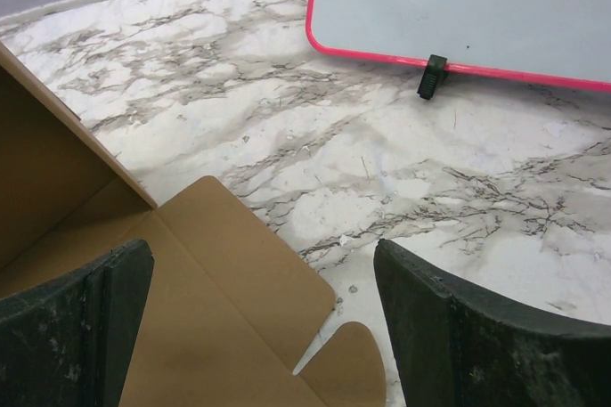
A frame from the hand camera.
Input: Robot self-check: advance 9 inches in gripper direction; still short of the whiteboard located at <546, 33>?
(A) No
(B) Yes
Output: A
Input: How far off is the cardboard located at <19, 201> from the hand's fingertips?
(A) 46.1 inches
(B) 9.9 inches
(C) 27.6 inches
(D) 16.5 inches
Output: B
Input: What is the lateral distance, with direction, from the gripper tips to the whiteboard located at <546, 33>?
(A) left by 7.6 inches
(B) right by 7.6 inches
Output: B
